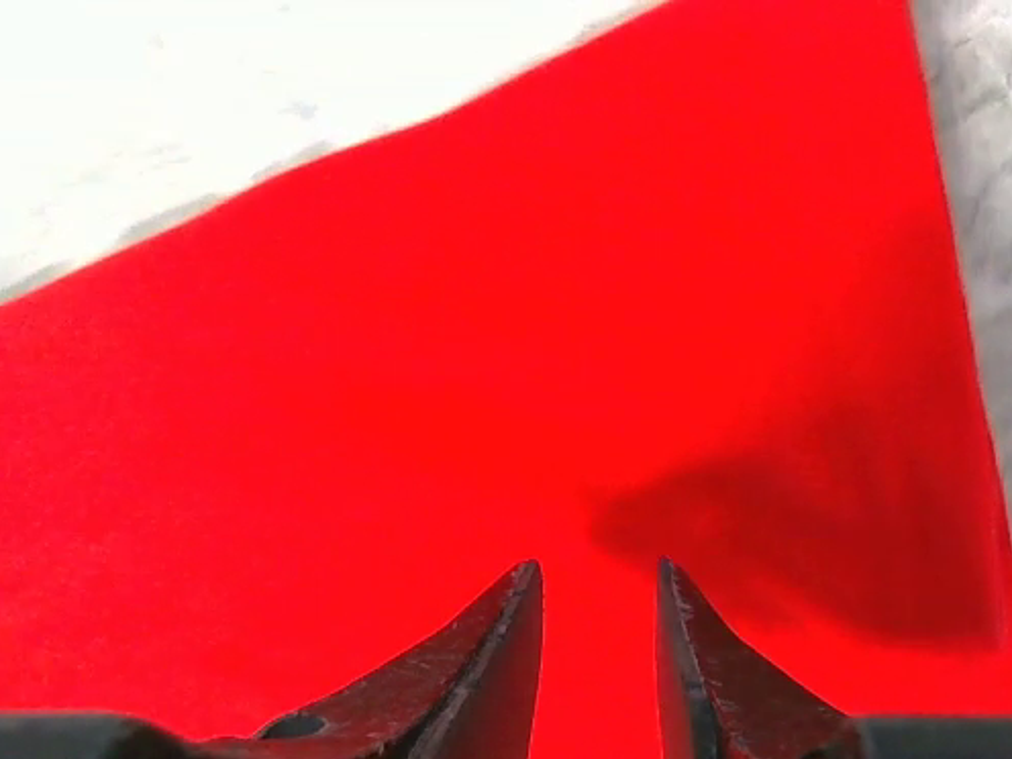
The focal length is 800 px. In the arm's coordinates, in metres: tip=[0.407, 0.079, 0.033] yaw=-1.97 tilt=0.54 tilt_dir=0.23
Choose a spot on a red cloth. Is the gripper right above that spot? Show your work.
Red cloth: pixel (600, 321)
Spot straight below the gripper: (632, 534)
Offset right in the picture ≈ -0.007 m
Offset up in the picture ≈ 0.044 m
Picture right, in the arm's axes = (cos(yaw), sin(yaw)) = (cos(-1.97), sin(-1.97)) = (-0.389, -0.921)
Picture up, in the arm's axes = (-sin(yaw), cos(yaw)) = (0.921, -0.389)
Move = offset right × picture right + offset up × picture up = -0.007 × (-0.389, -0.921) + 0.044 × (0.921, -0.389) = (0.043, -0.011) m
Goal = tip + move = (0.407, 0.079) + (0.043, -0.011) = (0.450, 0.068) m
Distance to move = √(0.043² + (-0.011)²) = 0.044 m
Lined up (within 0.02 m)? 0.044 ≥ 0.02, so no
